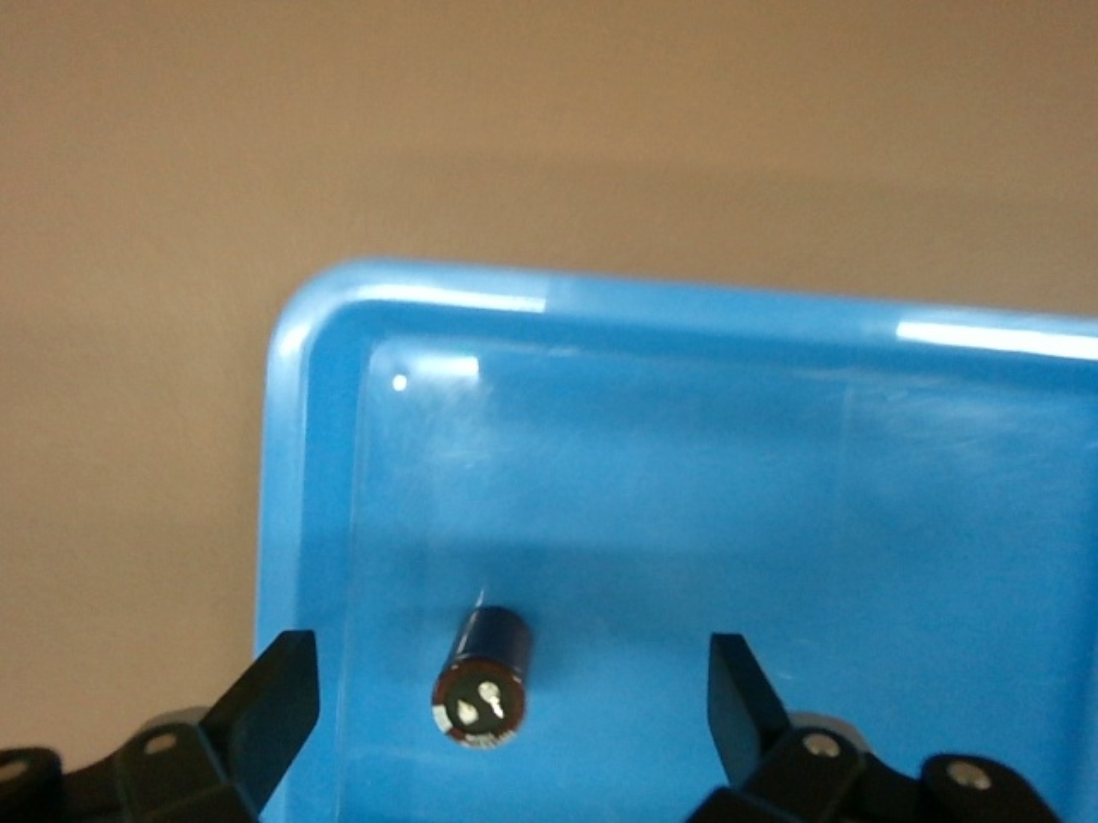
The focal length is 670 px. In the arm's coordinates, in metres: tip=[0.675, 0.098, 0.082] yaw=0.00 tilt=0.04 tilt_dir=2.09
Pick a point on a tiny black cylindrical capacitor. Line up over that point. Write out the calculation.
Tiny black cylindrical capacitor: at (477, 702)
Where the gripper would land: (532, 574)
Gap right in the image ≈ -0.014 m
Gap up in the image ≈ -0.025 m
Image right, in the arm's axes = (cos(yaw), sin(yaw)) = (cos(0.00), sin(0.00)) = (1.000, 0.000)
Image up, in the arm's axes = (-sin(yaw), cos(yaw)) = (0.000, 1.000)
Move = gap right · image right + gap up · image up = -0.014 · (1.000, 0.000) + (-0.025) · (0.000, 1.000) = (-0.014, -0.025) m
New position = tip + move = (0.675, 0.098) + (-0.014, -0.025) = (0.661, 0.073) m
Length of the move = √((-0.014)² + (-0.025)²) = 0.029 m
Lined up before moving (within 0.02 m)? 0.029 ≥ 0.02, so no
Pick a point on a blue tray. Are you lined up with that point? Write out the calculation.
Blue tray: at (649, 467)
Where the gripper would land: (532, 574)
Gap right in the image ≈ 0.044 m
Gap up in the image ≈ 0.039 m
Image right, in the arm's axes = (cos(yaw), sin(yaw)) = (cos(0.00), sin(0.00)) = (1.000, 0.000)
Image up, in the arm's axes = (-sin(yaw), cos(yaw)) = (0.000, 1.000)
Move = gap right · image right + gap up · image up = 0.044 · (1.000, 0.000) + 0.039 · (0.000, 1.000) = (0.044, 0.039) m
New position = tip + move = (0.675, 0.098) + (0.044, 0.039) = (0.719, 0.137) m
Length of the move = √(0.044² + 0.039²) = 0.059 m
Lined up (within 0.02 m)? 0.059 ≥ 0.02, so no
